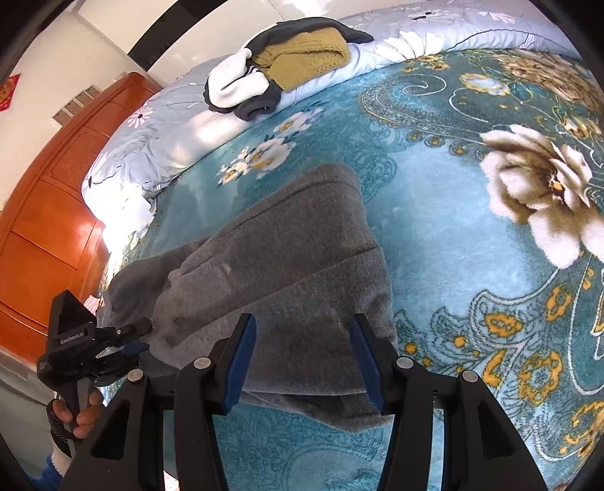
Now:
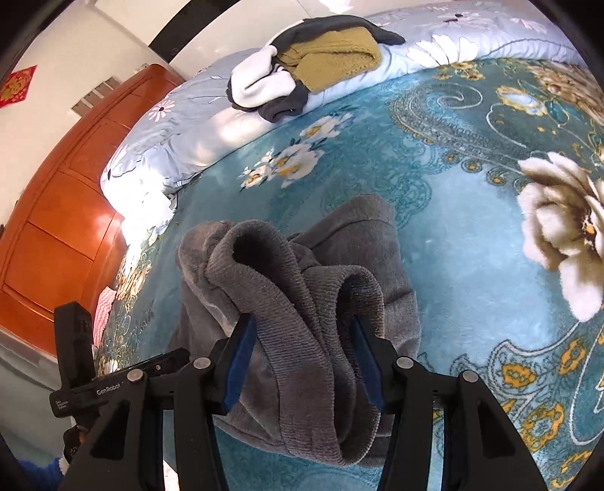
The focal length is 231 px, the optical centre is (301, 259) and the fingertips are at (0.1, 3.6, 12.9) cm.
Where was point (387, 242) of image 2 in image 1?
[351, 201]
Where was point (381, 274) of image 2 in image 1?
[347, 228]
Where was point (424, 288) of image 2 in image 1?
[394, 250]
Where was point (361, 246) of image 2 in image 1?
[327, 203]
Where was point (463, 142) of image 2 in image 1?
[426, 123]
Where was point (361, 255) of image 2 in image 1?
[327, 211]
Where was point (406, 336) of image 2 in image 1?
[375, 288]
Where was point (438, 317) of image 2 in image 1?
[412, 275]
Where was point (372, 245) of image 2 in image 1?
[338, 203]
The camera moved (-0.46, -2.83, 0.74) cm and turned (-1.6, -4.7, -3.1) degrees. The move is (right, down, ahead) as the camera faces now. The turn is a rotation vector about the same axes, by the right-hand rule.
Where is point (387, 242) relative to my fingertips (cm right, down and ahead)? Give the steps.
Same point in image 1: (351, 201)
Lens distortion: small
Without the rotation = (351, 201) rotated by (1.6, 4.7, 3.1) degrees = (375, 196)
Disparity in y = 196 - 242 = -46 px
Pixels from centre = 196 - 259 = -63 px
Depth = (focal length * move down - pixels from centre * move ahead) / disparity = (231 * (-2.83) - (-63) * 0.74) / (-46) = (-653.73 - (-46.62)) / (-46) = -607.11 / (-46) = 13.2 cm
Right of the camera ≈ 5.2 cm
Down from the camera ≈ -1.0 cm
Offset = (right, down, depth) - fingertips = (5.2, -1.0, 13.2) - (0.1, 3.6, 12.9) = (5.1, -4.6, 0.3) cm
Between the fingers? no
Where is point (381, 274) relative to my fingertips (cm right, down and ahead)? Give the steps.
Same point in image 1: (347, 228)
Lens distortion: small
Without the rotation = (347, 228) rotated by (1.6, 4.7, 3.1) degrees = (369, 224)
Disparity in y = 224 - 274 = -50 px
Pixels from centre = 224 - 259 = -35 px
Depth = (focal length * move down - pixels from centre * move ahead) / disparity = (231 * (-2.83) - (-35) * 0.74) / (-50) = (-653.73 - (-25.9)) / (-50) = -627.83 / (-50) = 12.6 cm
Right of the camera ≈ 4.6 cm
Down from the camera ≈ 0.9 cm
Offset = (right, down, depth) - fingertips = (4.6, 0.9, 12.6) - (0.1, 3.6, 12.9) = (4.5, -2.7, -0.3) cm
Between the fingers? no
